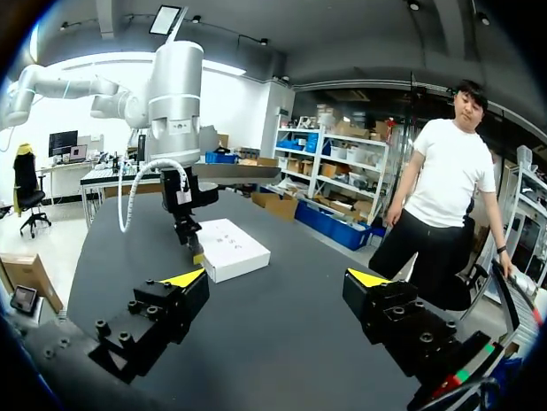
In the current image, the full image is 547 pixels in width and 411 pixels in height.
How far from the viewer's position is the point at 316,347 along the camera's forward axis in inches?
8.53

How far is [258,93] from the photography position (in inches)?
143.46

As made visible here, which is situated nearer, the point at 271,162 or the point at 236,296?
the point at 236,296

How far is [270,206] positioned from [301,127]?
2030 millimetres

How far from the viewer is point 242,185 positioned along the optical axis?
314.4 centimetres

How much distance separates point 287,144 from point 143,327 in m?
3.87

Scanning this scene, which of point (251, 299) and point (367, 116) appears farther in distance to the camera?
point (367, 116)

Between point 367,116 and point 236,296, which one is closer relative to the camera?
point 236,296

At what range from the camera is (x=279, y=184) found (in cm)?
384.9

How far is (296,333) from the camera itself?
0.24 meters

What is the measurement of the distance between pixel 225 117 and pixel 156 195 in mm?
3200

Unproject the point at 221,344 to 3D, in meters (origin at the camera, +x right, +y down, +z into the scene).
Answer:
(-0.075, 0.196, 0.204)

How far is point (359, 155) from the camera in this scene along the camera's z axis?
2483 mm

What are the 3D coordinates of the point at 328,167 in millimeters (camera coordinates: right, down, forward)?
(899, -617, 2910)

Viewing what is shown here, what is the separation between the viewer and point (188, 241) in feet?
1.05

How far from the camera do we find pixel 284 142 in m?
3.73

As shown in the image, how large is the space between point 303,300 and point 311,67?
3828 mm

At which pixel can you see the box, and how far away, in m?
[230, 248], 0.408 m
